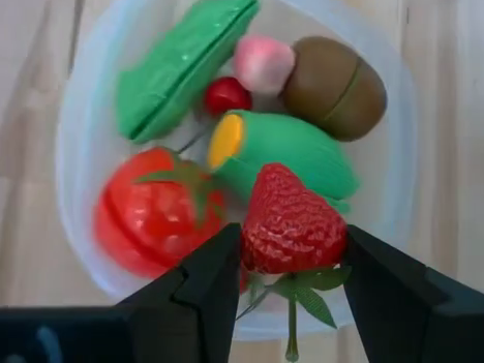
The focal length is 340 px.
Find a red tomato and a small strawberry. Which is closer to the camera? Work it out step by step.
Red tomato: at (149, 230), depth ≈ 14.6 cm
Small strawberry: at (294, 228), depth ≈ 10.1 cm
Comparison: 10.1 < 14.6
Closer: small strawberry
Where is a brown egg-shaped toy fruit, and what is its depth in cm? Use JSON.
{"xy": [333, 94], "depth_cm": 20.2}
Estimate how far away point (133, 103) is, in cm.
17.5
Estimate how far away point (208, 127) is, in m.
0.20
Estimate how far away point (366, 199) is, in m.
0.27
